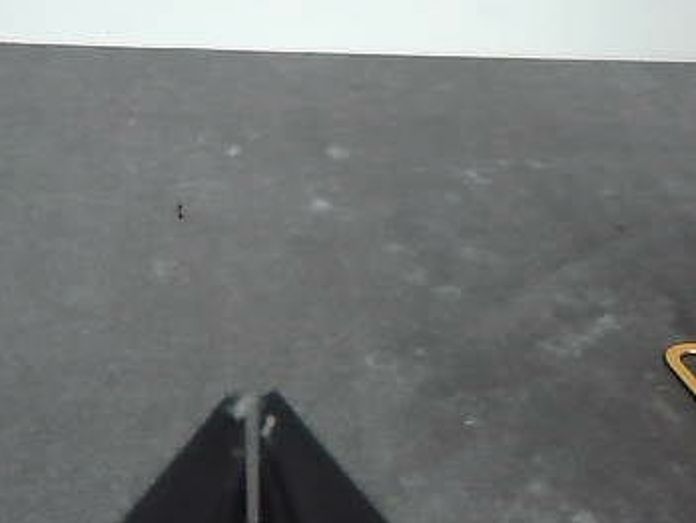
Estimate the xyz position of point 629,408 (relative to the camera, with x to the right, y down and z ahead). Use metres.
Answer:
(0.111, 0.058, 0.381)

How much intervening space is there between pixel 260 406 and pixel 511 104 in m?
0.393

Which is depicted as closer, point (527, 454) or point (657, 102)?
point (527, 454)

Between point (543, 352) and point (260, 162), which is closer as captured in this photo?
point (543, 352)

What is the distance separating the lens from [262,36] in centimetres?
73.4

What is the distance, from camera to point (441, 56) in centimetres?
76.5

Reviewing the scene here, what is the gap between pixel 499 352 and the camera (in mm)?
406

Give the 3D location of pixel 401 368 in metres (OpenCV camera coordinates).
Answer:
(0.022, 0.045, 0.389)

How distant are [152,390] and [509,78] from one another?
1.537 ft

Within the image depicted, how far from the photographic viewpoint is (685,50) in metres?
0.778

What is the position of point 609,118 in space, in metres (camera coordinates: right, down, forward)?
(0.185, -0.102, 0.665)

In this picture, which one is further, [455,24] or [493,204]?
[455,24]

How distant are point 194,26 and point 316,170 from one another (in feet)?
0.795

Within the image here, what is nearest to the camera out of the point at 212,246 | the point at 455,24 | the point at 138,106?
the point at 212,246

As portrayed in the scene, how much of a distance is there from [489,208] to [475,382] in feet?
0.545

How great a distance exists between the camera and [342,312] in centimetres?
42.1

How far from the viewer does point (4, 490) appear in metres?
0.307

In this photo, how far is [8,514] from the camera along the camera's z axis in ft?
0.981

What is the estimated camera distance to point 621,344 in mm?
421

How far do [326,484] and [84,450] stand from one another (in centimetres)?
25.3

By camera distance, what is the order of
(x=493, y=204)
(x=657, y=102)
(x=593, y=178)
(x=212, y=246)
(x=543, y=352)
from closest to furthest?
1. (x=543, y=352)
2. (x=212, y=246)
3. (x=493, y=204)
4. (x=593, y=178)
5. (x=657, y=102)

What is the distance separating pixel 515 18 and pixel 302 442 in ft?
2.270

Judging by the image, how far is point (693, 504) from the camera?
1.108 ft
